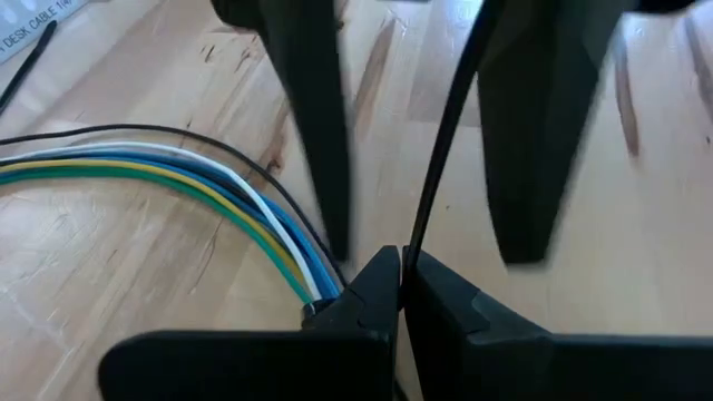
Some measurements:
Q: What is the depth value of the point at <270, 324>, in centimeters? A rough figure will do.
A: about 12 centimeters
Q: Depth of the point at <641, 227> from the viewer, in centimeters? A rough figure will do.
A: about 13 centimeters
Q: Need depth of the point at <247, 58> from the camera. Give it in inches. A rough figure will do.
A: about 8 inches
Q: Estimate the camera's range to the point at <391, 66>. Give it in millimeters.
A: about 190 millimeters
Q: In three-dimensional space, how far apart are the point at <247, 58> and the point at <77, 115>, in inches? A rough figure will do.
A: about 4 inches
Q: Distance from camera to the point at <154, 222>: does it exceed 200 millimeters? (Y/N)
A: N
